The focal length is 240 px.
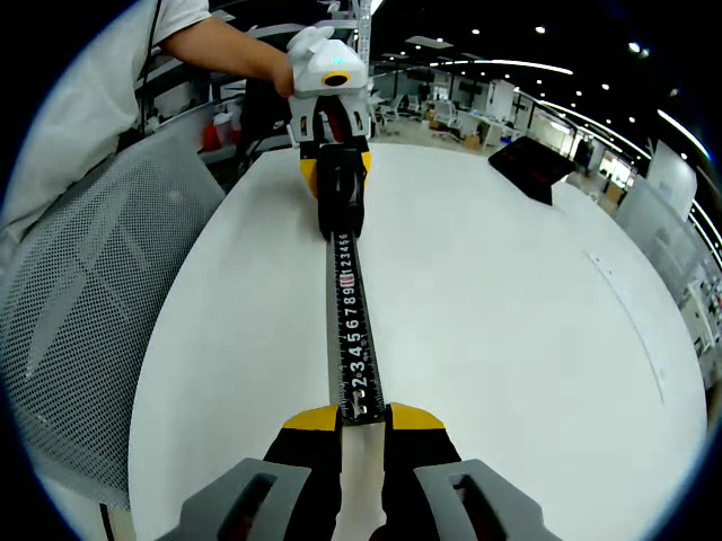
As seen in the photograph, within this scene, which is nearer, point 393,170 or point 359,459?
point 359,459

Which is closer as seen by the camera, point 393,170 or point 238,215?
point 238,215

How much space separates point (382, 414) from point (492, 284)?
16.1cm

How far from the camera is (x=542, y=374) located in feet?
0.47

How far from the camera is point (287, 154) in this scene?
457 millimetres

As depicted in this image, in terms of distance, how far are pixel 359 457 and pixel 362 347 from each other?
0.07 metres

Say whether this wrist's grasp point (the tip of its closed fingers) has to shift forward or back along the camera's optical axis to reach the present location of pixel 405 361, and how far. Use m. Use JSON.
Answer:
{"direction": "forward", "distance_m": 0.027}

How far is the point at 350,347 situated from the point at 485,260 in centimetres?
17.3

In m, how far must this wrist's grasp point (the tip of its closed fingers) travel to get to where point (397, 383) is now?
0.02

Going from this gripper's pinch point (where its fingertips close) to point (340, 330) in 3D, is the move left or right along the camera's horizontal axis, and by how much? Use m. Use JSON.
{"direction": "left", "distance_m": 0.020}

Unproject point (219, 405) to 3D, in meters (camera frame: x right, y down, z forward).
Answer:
(-0.094, 0.077, 0.120)

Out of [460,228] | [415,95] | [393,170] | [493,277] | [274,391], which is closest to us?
[274,391]

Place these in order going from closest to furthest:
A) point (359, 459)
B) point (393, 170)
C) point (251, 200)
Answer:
point (359, 459)
point (251, 200)
point (393, 170)

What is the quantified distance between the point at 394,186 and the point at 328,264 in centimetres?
19.9

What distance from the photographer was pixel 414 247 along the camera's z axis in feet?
0.77

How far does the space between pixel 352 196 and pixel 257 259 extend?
108 mm

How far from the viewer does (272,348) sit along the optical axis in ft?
0.50

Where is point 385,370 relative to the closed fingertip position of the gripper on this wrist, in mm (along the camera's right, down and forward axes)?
(9, -7, 21)

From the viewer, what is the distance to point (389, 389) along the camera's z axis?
0.14m

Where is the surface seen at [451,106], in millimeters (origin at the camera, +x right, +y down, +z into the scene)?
(1683, -3481, 3448)

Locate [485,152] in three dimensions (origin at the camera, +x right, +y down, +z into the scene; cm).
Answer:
(199.8, -220.7, 314.9)

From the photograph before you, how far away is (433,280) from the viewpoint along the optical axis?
204mm

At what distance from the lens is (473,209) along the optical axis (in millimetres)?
307

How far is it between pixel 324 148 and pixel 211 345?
0.691 feet

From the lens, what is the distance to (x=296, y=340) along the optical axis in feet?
0.52

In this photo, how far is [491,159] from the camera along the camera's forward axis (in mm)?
505

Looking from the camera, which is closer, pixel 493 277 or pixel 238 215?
pixel 493 277
